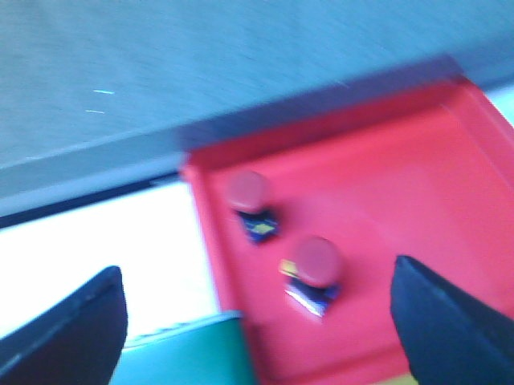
Query: Which has the lower depth value, the red tray or the red button located at (316, 258)? Use a full sentence.
Result: Comparing the red tray with the red button located at (316, 258), the nearer to the camera is the red button.
Query: Let me know whether the red button located at (316, 258) exceeds 50 mm in width.
Result: no
